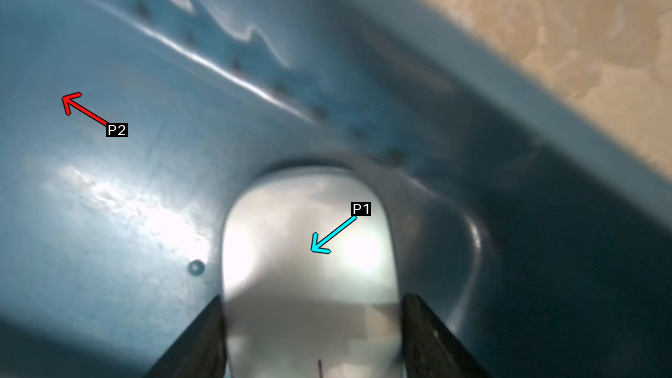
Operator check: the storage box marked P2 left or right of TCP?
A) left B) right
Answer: A)
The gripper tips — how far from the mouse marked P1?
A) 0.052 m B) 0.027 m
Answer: B)
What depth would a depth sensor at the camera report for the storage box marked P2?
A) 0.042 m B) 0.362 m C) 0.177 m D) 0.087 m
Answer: D)
